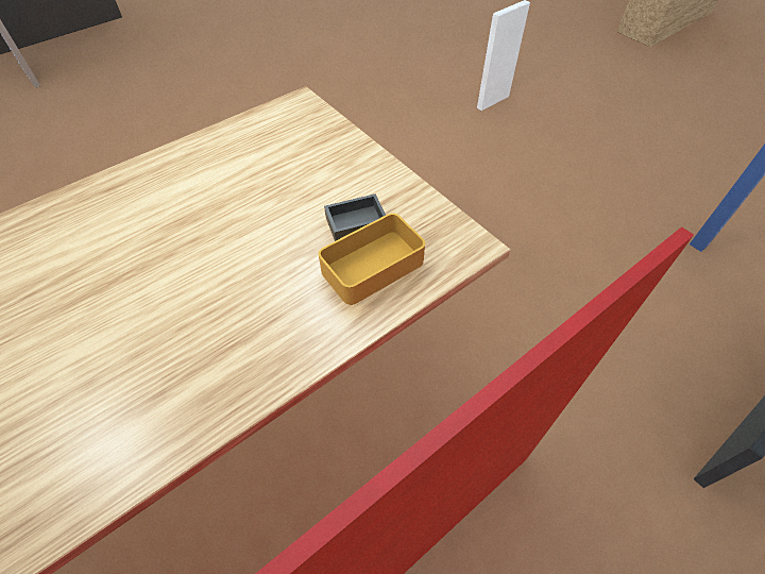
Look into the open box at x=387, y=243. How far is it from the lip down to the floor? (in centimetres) Approx. 5.3 cm
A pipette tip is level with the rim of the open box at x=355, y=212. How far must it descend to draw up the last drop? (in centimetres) Approx. 2.9 cm
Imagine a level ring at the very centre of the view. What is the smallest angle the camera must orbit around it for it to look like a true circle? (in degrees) Approx. 37 deg
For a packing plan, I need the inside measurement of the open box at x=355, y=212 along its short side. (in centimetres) Approx. 6.8 cm
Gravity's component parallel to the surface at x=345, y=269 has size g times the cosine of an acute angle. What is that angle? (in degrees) Approx. 90 deg
